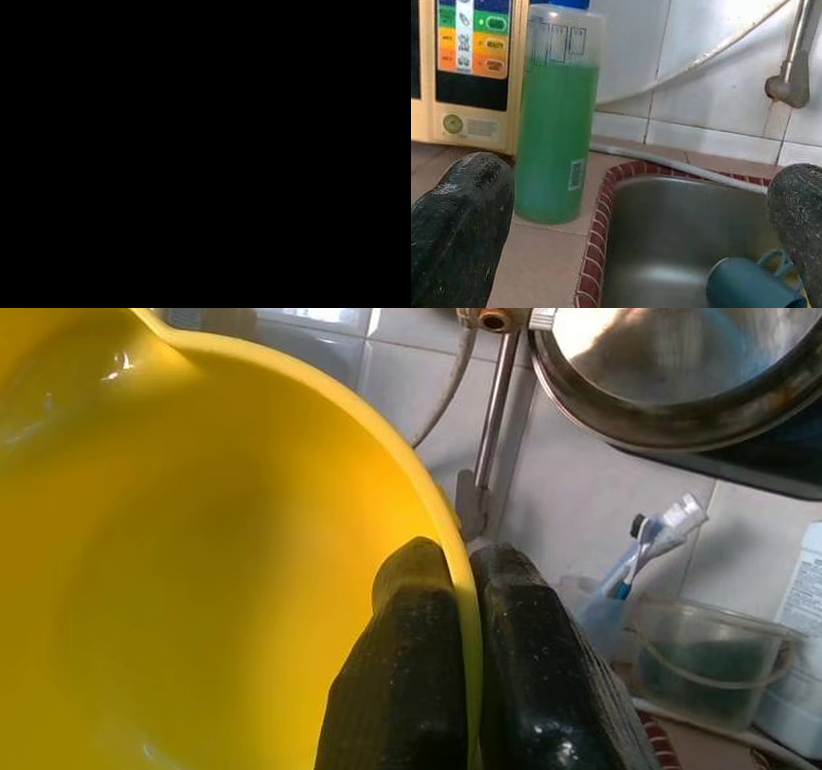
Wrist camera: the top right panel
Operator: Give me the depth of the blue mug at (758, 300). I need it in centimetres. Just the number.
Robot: 44.5
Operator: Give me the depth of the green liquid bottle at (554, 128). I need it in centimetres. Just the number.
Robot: 31.4
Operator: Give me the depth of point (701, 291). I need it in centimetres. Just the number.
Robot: 53.4
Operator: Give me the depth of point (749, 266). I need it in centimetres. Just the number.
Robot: 48.5
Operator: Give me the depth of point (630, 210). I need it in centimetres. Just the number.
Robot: 48.8
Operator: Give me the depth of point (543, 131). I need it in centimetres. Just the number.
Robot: 31.5
